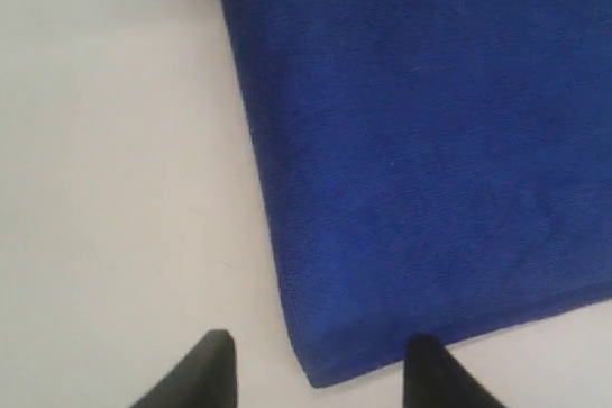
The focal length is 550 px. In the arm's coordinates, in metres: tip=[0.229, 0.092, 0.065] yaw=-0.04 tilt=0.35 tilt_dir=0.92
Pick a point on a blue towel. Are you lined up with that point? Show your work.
Blue towel: pixel (468, 142)
Going straight down, the gripper lands at: (280, 317)
Gap right in the image ≈ 0.063 m
Gap up in the image ≈ 0.057 m
Image right, in the arm's axes = (cos(yaw), sin(yaw)) = (cos(-0.04), sin(-0.04)) = (0.999, -0.040)
Image up, in the arm's axes = (-sin(yaw), cos(yaw)) = (0.040, 0.999)
Move = gap right · image right + gap up · image up = 0.063 · (0.999, -0.040) + 0.057 · (0.040, 0.999) = (0.065, 0.054) m
Goal = tip + move = (0.229, 0.092) + (0.065, 0.054) = (0.294, 0.146) m
Distance to move = √(0.065² + 0.054²) = 0.085 m
Lined up (within 0.02 m)? 0.085 ≥ 0.02, so no
